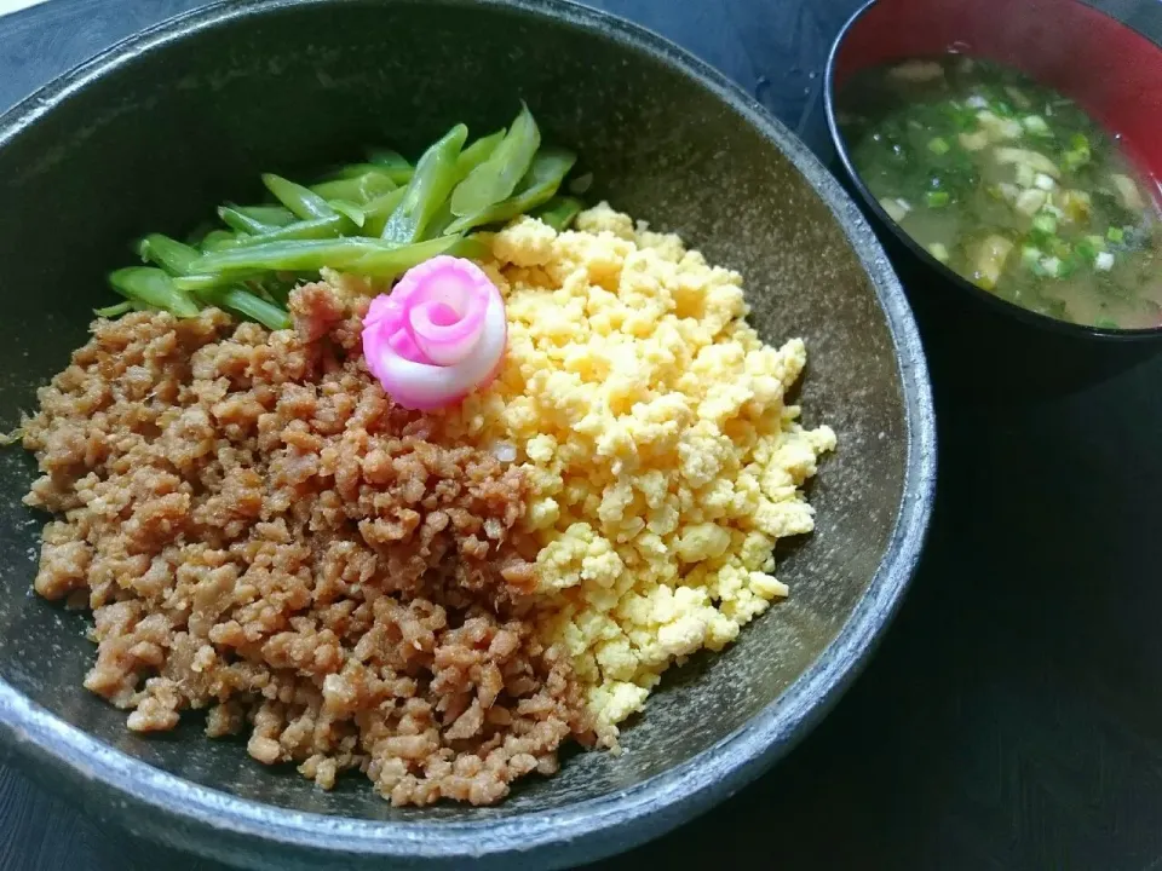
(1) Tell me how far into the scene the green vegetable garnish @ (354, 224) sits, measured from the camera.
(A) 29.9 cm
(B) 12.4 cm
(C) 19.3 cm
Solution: (A)
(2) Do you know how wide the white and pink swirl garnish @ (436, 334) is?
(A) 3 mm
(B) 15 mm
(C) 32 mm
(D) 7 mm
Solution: (C)
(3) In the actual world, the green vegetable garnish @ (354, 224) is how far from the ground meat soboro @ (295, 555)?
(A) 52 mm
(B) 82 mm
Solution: (B)
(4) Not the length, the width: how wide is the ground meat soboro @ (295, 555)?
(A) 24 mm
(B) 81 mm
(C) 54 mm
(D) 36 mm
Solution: (B)
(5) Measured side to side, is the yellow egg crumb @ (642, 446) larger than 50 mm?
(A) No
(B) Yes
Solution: (B)
